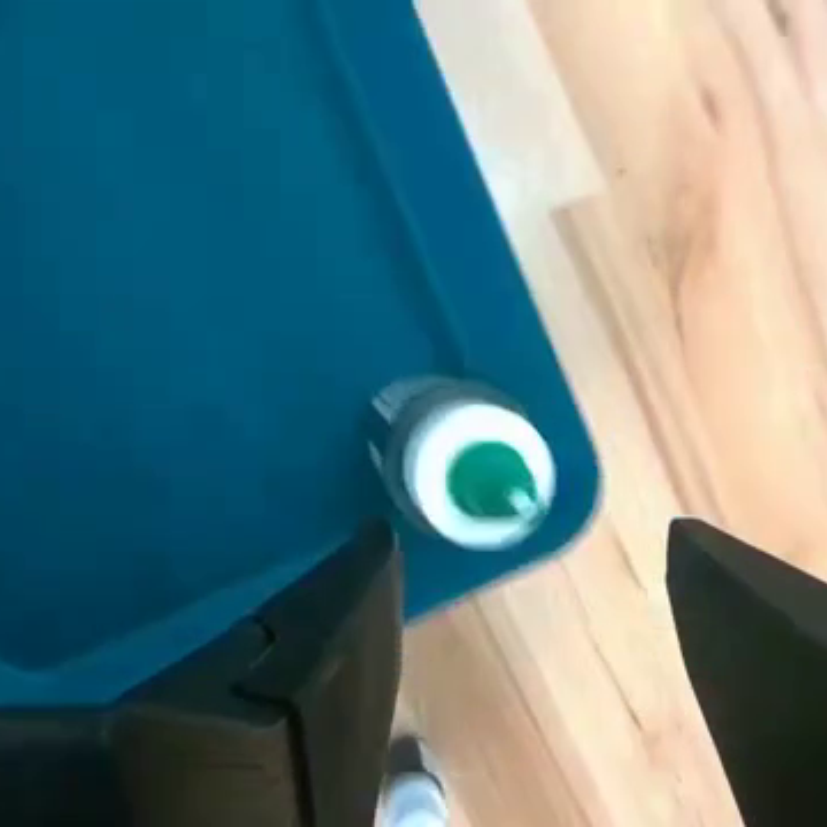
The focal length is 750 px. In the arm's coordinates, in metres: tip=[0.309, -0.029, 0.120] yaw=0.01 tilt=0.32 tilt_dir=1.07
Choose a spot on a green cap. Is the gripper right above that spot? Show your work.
Green cap: pixel (492, 481)
Going straight down, the gripper lands at: (494, 502)
Error right in the picture ≈ -0.001 m
Error up in the picture ≈ 0.004 m
Picture right, in the arm's axes = (cos(yaw), sin(yaw)) = (cos(0.01), sin(0.01)) = (1.000, 0.010)
Picture up, in the arm's axes = (-sin(yaw), cos(yaw)) = (-0.010, 1.000)
Move = error right × picture right + error up × picture up = -0.001 × (1.000, 0.010) + 0.004 × (-0.010, 1.000) = (-0.001, 0.004) m
New position = tip + move = (0.309, -0.029) + (-0.001, 0.004) = (0.308, -0.025) m
Length of the move = √((-0.001)² + 0.004²) = 0.004 m
Lined up (within 0.02 m)? 0.004 < 0.02, so yes
